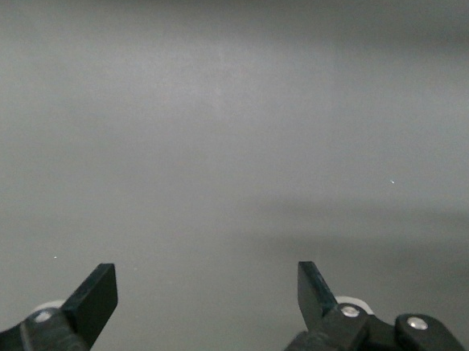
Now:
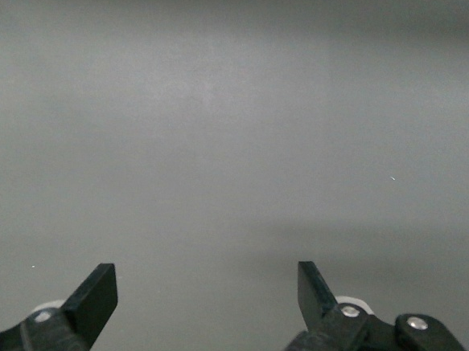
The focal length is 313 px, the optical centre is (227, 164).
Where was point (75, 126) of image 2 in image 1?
[92, 128]
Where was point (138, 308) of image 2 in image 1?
[152, 296]
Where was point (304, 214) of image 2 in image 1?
[307, 213]
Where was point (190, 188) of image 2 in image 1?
[200, 187]
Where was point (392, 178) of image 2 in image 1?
[392, 181]
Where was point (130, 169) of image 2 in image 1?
[144, 169]
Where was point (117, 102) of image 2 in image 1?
[132, 106]
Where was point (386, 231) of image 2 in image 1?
[384, 231]
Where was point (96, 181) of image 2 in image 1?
[112, 180]
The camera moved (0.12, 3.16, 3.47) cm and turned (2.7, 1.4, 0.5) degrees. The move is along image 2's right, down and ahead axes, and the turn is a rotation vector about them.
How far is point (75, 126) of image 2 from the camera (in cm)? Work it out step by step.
In image 1: (92, 128)
Lens distortion: small
Corrected for the turn = (92, 128) rotated by (-2.7, -1.4, -0.5) degrees = (83, 144)
Disparity in y = 144 − 126 = 18 px
Pixels from centre = 144 − 164 = -20 px
Depth = (focal length × move down − pixels from centre × move ahead) ÷ disparity = (313 × 3.16 − (-20) × 3.47) ÷ 18 = (989.08 − (-69.4)) ÷ 18 = 1058.48 ÷ 18 = 58.8 cm
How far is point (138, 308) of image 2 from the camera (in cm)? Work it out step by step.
In image 1: (152, 296)
Lens distortion: small
Corrected for the turn = (152, 296) rotated by (-2.7, -1.4, -0.5) degrees = (143, 315)
Disparity in y = 315 − 308 = 7 px, too small to triangulate
Depth ≈ 61.9 cm
